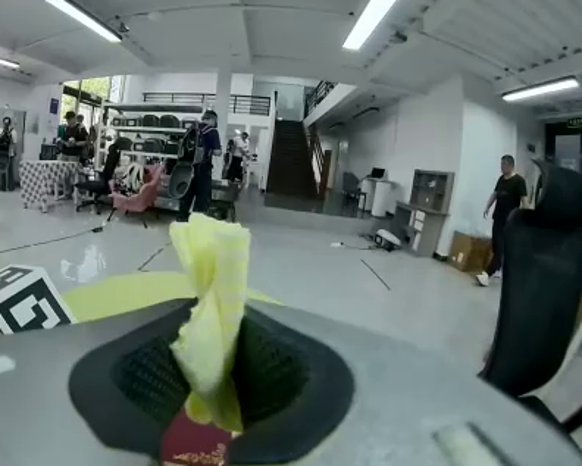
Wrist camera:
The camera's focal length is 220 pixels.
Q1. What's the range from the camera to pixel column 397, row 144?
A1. approximately 425.2 centimetres

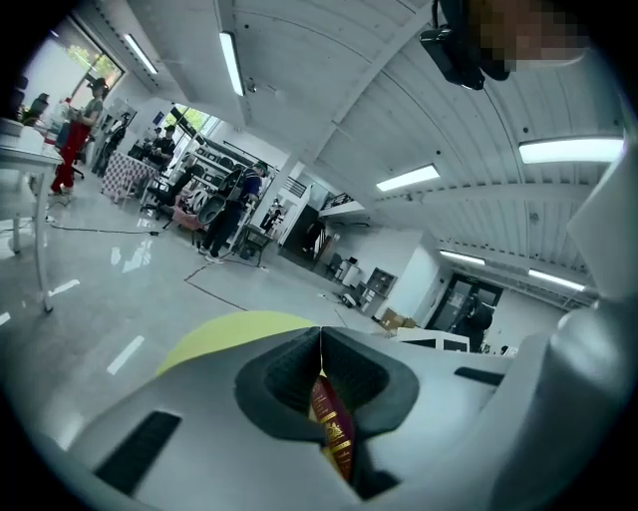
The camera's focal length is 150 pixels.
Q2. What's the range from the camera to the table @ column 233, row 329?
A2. approximately 26.8 centimetres

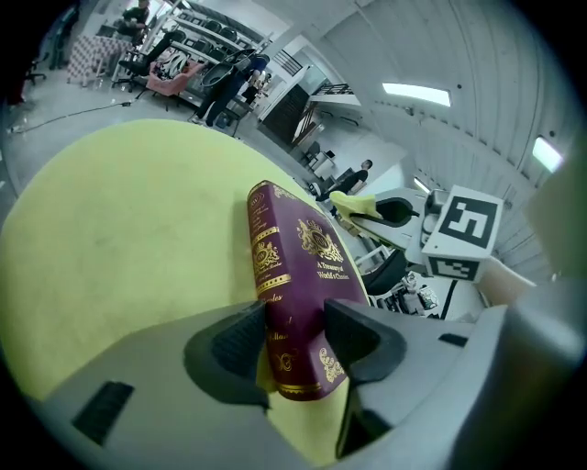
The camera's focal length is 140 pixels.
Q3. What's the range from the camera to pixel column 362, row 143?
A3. approximately 359.7 centimetres

